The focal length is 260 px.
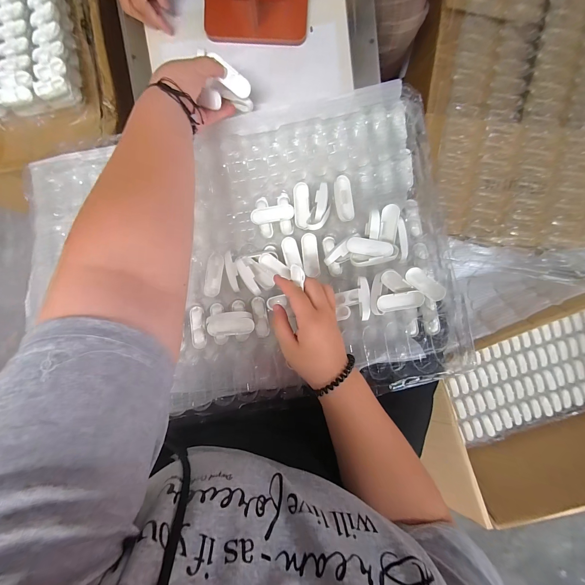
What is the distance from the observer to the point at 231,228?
0.42m

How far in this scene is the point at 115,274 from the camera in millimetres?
187

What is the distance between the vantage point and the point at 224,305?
39.9cm

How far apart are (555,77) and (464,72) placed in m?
0.17

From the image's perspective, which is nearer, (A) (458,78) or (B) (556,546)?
(A) (458,78)

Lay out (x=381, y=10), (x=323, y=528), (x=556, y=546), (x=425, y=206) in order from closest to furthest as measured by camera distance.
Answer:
(x=323, y=528) < (x=425, y=206) < (x=381, y=10) < (x=556, y=546)

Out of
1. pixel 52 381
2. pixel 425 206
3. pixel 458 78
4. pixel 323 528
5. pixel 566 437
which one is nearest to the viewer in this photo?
pixel 52 381

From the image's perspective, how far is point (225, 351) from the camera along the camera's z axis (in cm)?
38.4

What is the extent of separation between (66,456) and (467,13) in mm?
813

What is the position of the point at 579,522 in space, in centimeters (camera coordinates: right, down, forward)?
(125.5, 100.5, 112.0)

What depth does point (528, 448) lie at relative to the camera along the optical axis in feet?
3.65

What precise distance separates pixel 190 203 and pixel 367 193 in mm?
265

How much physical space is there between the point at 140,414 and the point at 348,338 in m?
0.30

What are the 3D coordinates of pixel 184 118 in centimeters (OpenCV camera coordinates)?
(-12.7, -20.4, 30.0)

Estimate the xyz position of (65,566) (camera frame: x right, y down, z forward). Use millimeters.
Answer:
(-101, 122, 114)

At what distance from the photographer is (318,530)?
0.21m

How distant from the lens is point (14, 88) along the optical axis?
453mm

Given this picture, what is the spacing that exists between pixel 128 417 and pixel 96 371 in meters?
0.03

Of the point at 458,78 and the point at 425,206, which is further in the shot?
the point at 458,78

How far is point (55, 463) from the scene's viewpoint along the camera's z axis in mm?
127

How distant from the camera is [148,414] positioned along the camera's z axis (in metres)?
0.17

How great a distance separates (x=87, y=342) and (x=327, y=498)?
252mm

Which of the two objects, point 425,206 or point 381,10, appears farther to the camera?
point 381,10
